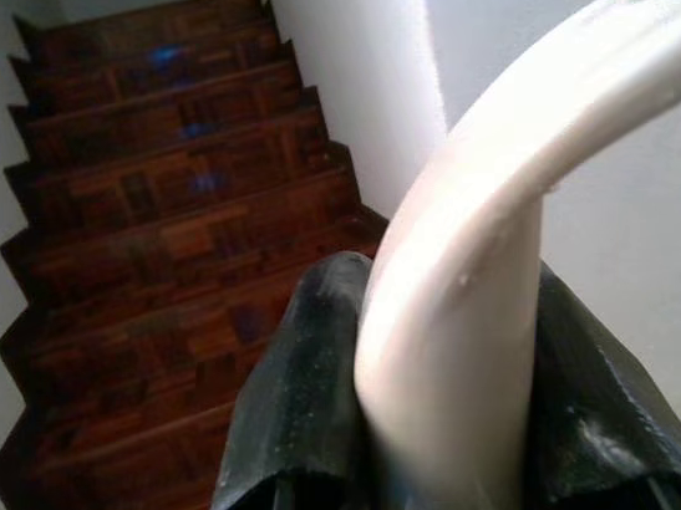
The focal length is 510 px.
Prompt: For this image, is the camera closer to the surface at (433, 509) or not, when compared with the surface at (405, 4)? Answer yes or no.
Response: Yes

Prompt: Depth check: is the surface at (370, 39) in front of the surface at (450, 504) from the camera's point of view? Answer yes or no.
Response: No

Prompt: Find the distance between the surface at (344, 294) and the camera. (in millimetres)
Response: Around 70 mm.

Prompt: is the camera less than 99 mm away from the surface at (318, 360)
Answer yes or no.
Response: Yes

Prompt: Report the depth value at the surface at (334, 335). (in millimetres)
Response: It's 64 mm away.

